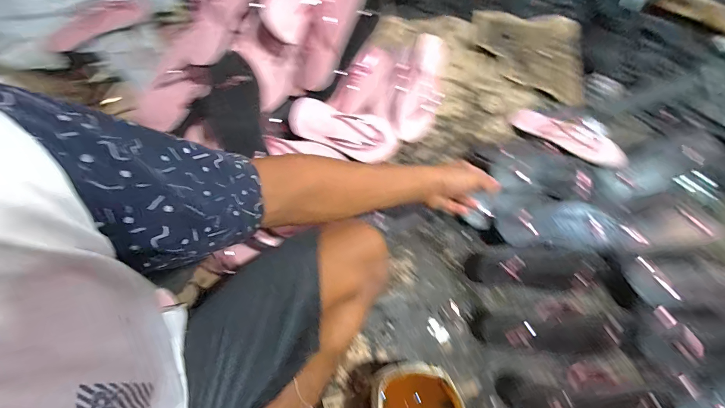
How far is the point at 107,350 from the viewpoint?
0.627 ft

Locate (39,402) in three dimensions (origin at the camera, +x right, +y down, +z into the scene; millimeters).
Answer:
(-154, 95, 153)

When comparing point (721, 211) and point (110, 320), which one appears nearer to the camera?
point (110, 320)

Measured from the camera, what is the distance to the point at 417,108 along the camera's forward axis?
70.5cm

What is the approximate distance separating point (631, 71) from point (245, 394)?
44.06 inches

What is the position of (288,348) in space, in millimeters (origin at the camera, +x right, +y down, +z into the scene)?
(-95, 185, 414)

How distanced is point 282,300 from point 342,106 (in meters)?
0.387

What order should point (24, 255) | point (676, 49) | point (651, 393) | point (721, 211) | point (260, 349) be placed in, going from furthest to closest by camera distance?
1. point (676, 49)
2. point (721, 211)
3. point (651, 393)
4. point (260, 349)
5. point (24, 255)

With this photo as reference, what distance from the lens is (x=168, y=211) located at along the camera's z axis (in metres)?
0.208

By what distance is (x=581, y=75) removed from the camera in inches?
32.30

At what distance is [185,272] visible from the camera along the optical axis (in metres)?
0.567

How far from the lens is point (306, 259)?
17.02 inches

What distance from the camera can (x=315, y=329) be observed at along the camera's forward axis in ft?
1.366

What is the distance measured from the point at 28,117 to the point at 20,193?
0.038 meters

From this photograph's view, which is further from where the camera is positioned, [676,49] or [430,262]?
[676,49]

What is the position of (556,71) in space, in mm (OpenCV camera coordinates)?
(490, -335, 814)

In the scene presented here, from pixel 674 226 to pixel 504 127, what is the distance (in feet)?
1.267

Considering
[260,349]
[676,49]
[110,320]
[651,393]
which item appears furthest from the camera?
[676,49]

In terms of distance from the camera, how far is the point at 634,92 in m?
0.825

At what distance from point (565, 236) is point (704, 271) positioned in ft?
0.802

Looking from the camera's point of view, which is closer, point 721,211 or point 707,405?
point 707,405

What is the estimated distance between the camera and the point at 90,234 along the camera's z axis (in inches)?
6.52

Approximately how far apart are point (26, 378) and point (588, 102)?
3.405 ft
